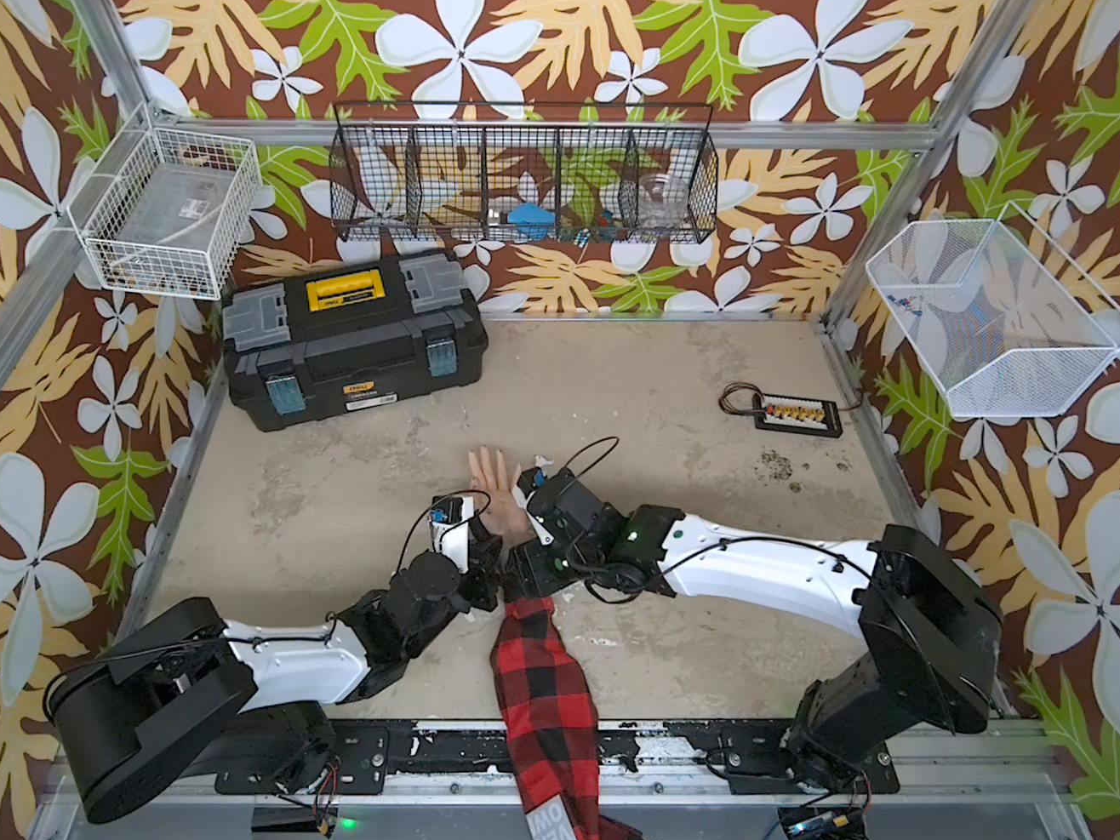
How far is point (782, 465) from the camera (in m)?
1.028
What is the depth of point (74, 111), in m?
0.801
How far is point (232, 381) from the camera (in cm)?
96.4
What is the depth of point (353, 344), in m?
0.962
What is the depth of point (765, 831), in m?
0.716
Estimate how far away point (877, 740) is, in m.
0.576
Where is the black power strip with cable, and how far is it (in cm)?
(798, 415), 107.0 cm
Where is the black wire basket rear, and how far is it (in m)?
(430, 173), 0.995 m
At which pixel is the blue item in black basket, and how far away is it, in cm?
(534, 222), 95.8 cm
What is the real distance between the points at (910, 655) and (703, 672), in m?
0.445
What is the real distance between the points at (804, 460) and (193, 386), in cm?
106.5
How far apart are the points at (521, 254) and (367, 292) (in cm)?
30.7
